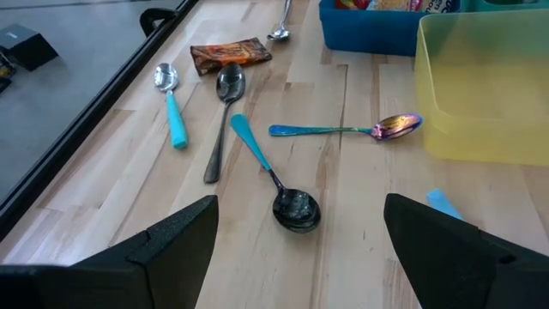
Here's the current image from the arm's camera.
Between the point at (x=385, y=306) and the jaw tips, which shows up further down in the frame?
The point at (x=385, y=306).
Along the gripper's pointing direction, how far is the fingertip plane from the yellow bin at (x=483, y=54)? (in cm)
30.0 centimetres.
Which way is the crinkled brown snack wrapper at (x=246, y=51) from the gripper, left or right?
Left.
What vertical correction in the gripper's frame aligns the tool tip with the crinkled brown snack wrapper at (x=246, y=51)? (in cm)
Up 6.2 centimetres.
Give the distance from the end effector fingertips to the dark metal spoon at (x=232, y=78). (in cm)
32.4 centimetres.
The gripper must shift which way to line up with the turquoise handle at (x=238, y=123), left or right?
Left.
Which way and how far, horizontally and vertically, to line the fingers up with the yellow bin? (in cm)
Right 26.7 centimetres, then up 5.9 centimetres.
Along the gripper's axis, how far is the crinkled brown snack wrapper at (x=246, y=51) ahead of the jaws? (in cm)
39.7 centimetres.
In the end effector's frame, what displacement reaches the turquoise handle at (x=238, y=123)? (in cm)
Left 6.1 centimetres, then down 2.8 centimetres, then forward 26.2 centimetres.
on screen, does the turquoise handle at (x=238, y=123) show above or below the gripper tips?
Above.
